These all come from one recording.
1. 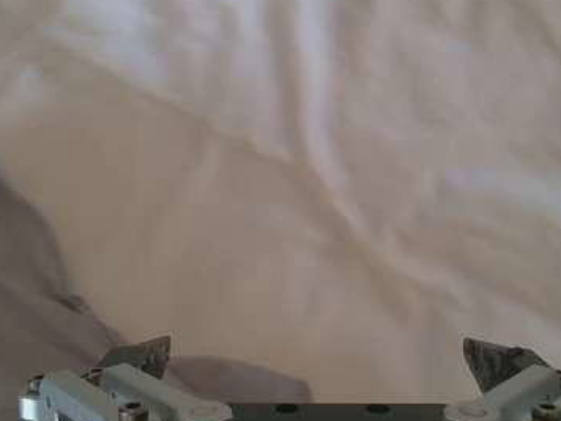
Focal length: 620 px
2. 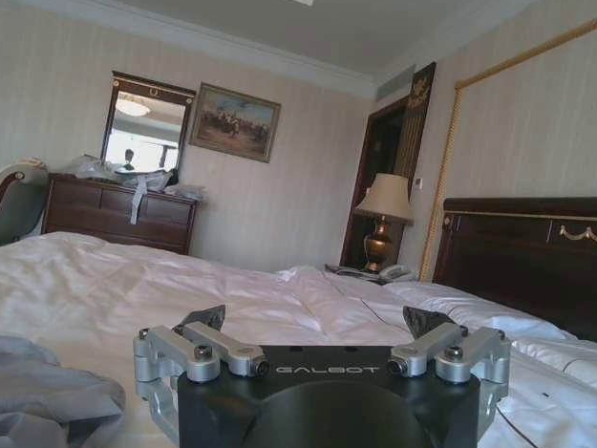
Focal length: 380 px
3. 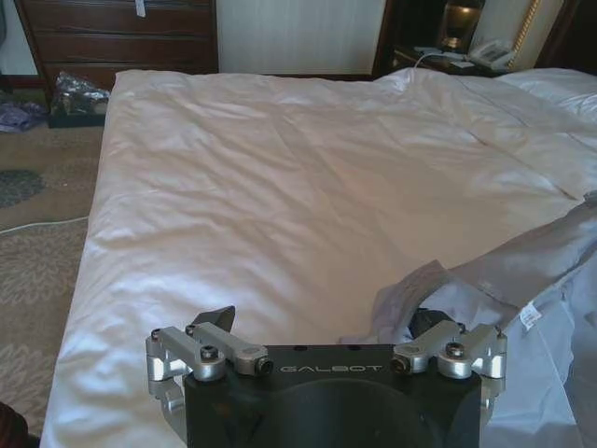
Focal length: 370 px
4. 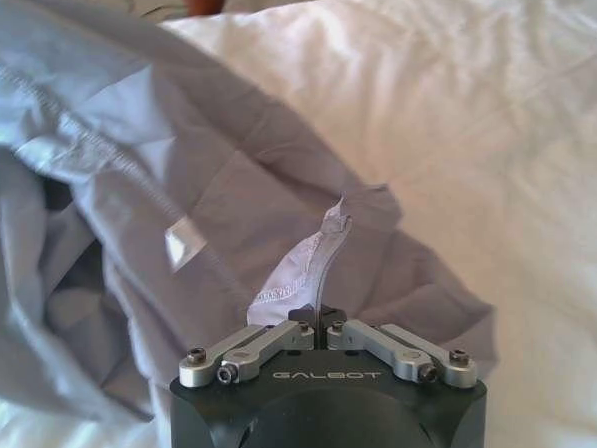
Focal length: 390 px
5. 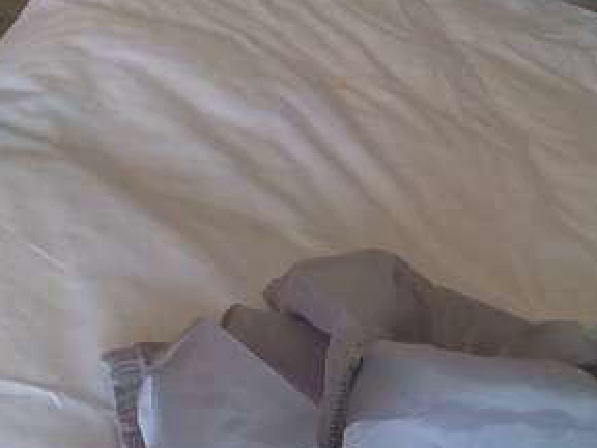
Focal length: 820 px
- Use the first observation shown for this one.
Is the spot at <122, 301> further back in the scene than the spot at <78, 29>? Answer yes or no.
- No.
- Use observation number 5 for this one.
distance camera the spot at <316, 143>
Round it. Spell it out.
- Sixty-nine centimetres.
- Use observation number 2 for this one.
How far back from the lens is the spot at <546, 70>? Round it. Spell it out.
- One hundred eighty-five centimetres.
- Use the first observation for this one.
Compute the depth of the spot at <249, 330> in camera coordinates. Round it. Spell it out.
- Thirty-two centimetres.
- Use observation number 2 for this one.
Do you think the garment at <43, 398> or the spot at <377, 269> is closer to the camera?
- The garment at <43, 398>.
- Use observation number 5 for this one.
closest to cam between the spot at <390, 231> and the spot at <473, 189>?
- The spot at <390, 231>.
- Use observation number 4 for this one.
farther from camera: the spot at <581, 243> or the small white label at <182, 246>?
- The spot at <581, 243>.
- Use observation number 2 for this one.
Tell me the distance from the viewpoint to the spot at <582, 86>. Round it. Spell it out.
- One hundred sixty-five centimetres.
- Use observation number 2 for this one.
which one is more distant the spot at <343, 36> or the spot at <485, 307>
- The spot at <343, 36>.
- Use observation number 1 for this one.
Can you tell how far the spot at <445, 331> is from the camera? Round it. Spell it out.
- Thirty-three centimetres.
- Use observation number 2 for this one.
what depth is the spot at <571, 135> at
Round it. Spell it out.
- One hundred sixty-six centimetres.
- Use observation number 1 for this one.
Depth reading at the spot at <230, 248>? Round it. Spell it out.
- Thirty-five centimetres.
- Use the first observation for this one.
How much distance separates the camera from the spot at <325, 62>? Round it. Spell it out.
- Forty-six centimetres.
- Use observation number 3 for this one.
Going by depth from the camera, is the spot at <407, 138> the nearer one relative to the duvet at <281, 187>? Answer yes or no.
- No.
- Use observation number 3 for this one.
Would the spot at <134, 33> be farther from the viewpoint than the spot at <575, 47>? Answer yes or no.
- Yes.
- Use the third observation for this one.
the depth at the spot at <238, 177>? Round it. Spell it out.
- Eighty centimetres.
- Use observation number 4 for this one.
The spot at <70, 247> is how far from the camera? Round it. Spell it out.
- Twenty-seven centimetres.
